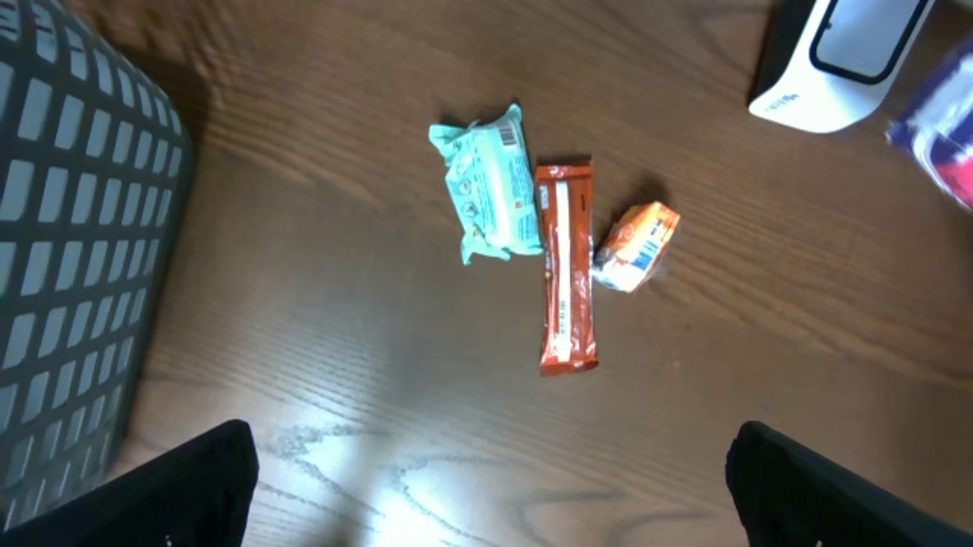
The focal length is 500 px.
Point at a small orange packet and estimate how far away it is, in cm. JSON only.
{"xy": [566, 181], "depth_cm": 41.2}
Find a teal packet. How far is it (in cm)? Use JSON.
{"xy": [484, 152], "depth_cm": 38.5}
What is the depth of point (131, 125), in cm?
28.2
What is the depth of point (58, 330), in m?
0.267
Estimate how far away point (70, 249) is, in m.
0.257
